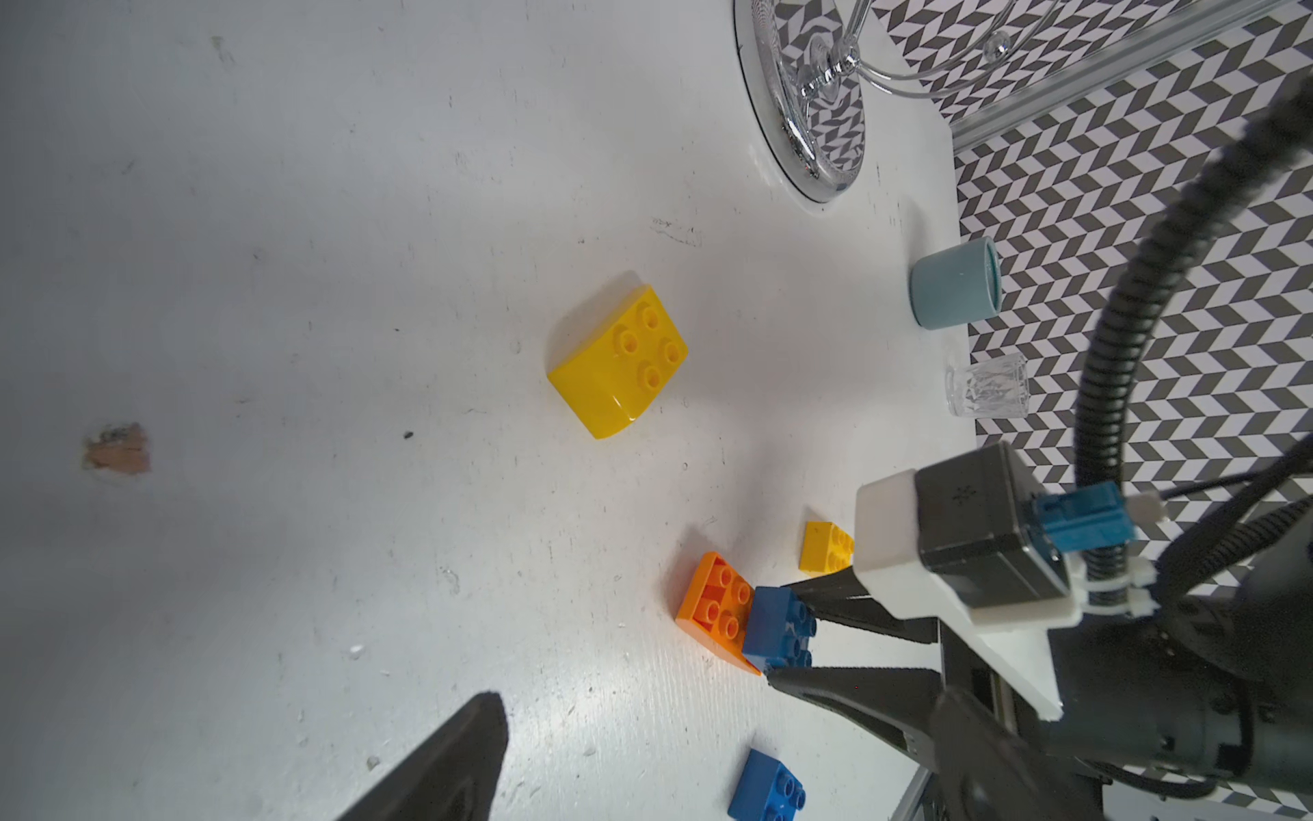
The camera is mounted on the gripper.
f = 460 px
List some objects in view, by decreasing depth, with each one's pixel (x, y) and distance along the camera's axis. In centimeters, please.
clear glass: [997, 387], 53.9 cm
light blue cup: [960, 284], 45.7 cm
yellow toy block: [827, 549], 29.8 cm
orange toy block: [715, 609], 21.6 cm
yellow toy block: [615, 375], 18.3 cm

